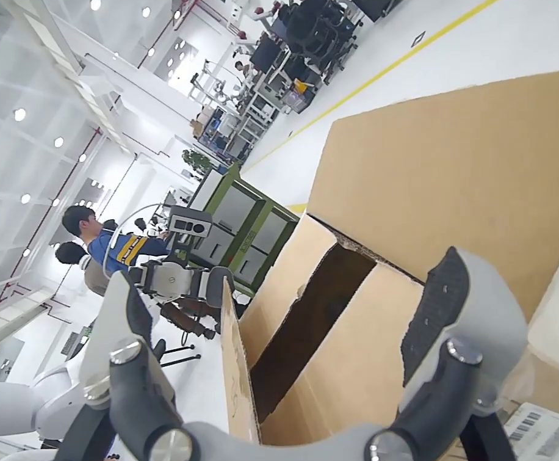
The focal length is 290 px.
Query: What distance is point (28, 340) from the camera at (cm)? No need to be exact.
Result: 555 centimetres
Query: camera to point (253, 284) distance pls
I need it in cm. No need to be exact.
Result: 213 centimetres
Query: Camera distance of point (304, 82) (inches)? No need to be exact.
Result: 180 inches
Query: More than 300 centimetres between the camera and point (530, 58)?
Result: no
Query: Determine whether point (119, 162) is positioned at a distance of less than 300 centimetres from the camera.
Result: no
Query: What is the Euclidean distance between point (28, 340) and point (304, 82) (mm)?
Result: 6955 millimetres
